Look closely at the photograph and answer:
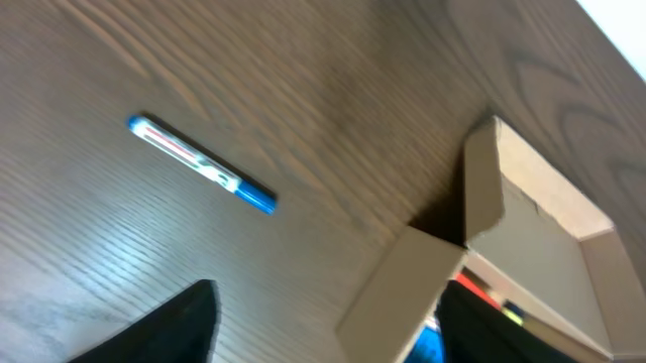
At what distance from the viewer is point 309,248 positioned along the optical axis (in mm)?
318

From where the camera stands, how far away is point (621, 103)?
0.391 meters

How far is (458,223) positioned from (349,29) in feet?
0.753

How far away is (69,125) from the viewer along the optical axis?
0.262 metres

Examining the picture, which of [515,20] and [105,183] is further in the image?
[515,20]

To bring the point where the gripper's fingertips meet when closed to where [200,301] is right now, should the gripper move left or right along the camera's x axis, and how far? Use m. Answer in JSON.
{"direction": "left", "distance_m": 0.032}

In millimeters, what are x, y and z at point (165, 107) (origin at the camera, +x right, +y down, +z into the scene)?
(-137, -64, 277)

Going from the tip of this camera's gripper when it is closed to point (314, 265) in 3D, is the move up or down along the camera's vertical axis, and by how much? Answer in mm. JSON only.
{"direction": "down", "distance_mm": 48}

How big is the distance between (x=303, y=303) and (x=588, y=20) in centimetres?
44.4

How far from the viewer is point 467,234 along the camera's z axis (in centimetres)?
25.0

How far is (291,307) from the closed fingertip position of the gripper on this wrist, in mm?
243

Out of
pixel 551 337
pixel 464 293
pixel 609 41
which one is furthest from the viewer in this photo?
pixel 609 41

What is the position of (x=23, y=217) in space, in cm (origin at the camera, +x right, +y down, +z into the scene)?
(-24.3, 2.8, 26.1)

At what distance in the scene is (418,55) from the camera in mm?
326

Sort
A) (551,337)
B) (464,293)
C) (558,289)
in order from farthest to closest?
(551,337) > (558,289) > (464,293)

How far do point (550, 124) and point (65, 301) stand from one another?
1.688ft

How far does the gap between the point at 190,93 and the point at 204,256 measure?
0.476ft

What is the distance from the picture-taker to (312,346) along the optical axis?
32.9 centimetres

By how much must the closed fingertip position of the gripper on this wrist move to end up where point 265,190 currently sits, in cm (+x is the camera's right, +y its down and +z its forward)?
(-5.4, -2.6, 20.8)

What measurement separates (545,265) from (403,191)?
0.146 m

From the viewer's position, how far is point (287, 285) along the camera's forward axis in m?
0.317

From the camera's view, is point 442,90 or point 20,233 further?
point 442,90

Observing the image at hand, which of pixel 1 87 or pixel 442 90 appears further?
pixel 442 90

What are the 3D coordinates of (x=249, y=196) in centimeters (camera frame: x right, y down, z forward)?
(-6.6, 1.2, 28.8)

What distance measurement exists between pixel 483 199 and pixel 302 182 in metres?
0.157

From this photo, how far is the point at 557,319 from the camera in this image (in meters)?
0.275

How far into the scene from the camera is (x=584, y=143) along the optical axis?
38.5 centimetres
